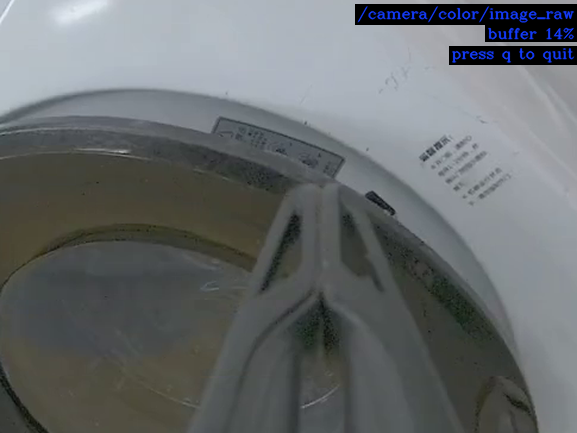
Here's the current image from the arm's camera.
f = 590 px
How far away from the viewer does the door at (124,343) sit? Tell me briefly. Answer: That's 487 millimetres.
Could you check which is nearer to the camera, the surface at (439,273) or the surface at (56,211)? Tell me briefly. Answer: The surface at (439,273) is closest.
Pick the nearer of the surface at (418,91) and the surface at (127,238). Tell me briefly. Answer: The surface at (418,91), I think.
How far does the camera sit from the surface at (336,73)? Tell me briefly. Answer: The depth is 311 millimetres.
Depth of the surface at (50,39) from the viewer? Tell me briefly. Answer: I'd say 339 millimetres.
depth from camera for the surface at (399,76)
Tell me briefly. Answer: I'd say 305 millimetres.
